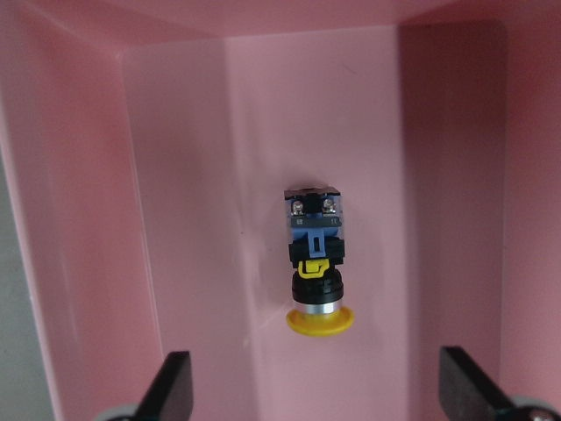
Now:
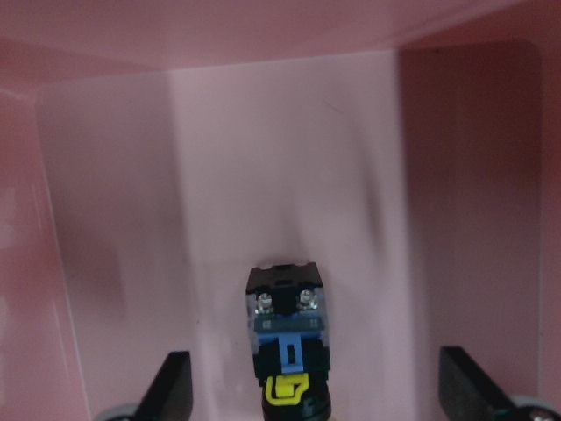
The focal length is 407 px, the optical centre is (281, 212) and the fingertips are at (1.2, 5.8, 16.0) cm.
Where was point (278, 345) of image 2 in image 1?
[307, 237]
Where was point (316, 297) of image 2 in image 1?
[335, 205]
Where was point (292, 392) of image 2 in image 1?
[317, 269]
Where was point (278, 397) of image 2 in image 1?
[307, 272]
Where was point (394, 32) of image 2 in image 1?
[396, 10]
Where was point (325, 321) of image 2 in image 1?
[342, 220]
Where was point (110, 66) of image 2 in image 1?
[182, 34]
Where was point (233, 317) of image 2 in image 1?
[268, 229]
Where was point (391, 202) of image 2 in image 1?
[391, 143]
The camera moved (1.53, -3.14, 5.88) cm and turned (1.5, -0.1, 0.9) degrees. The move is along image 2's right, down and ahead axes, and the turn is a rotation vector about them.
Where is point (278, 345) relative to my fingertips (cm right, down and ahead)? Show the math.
In image 1: (307, 237)
Lens distortion: small
With the camera's turn undone = (307, 237) rotated by (-1.5, 0.1, -0.9) degrees = (308, 247)
Parallax in y = 247 − 345 = -98 px
Pixels from centre = 247 − 212 = 35 px
Depth = (focal length × move down − pixels from centre × move ahead) / parallax = (407 × (-3.14) − 35 × 5.88) / (-98) = (-1277.98 − 205.8) / (-98) = -1483.78 / (-98) = 15.1 cm
Right of the camera = (x − centre x) × depth / focal length = (278 − 281) × 15.1 / 407 = -0.1 cm
Down from the camera = (y − centre y) × depth / focal length = (345 − 212) × 15.1 / 407 = 4.9 cm
Offset = (right, down, depth) − fingertips = (-0.1, 4.9, 15.1) − (1.2, 5.8, 16.0) = (-1.3, -0.9, -0.9) cm
Would closing now pinch that exact spot? yes
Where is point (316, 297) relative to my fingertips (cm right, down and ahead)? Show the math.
In image 1: (335, 205)
Lens distortion: small
With the camera's turn undone = (335, 205) rotated by (-1.5, 0.1, -0.9) degrees = (336, 215)
Parallax in y = 215 − 297 = -82 px
Pixels from centre = 215 − 212 = 3 px
Depth = (focal length × move down − pixels from centre × move ahead) / parallax = (407 × (-3.14) − 3 × 5.88) / (-82) = (-1277.98 − 17.64) / (-82) = -1295.62 / (-82) = 15.8 cm
Right of the camera = (x − centre x) × depth / focal length = (316 − 281) × 15.8 / 407 = 1.4 cm
Down from the camera = (y − centre y) × depth / focal length = (297 − 212) × 15.8 / 407 = 3.3 cm
Offset = (right, down, depth) − fingertips = (1.4, 3.3, 15.8) − (1.2, 5.8, 16.0) = (0.2, -2.5, -0.2) cm
Would closing now pinch that exact spot? no
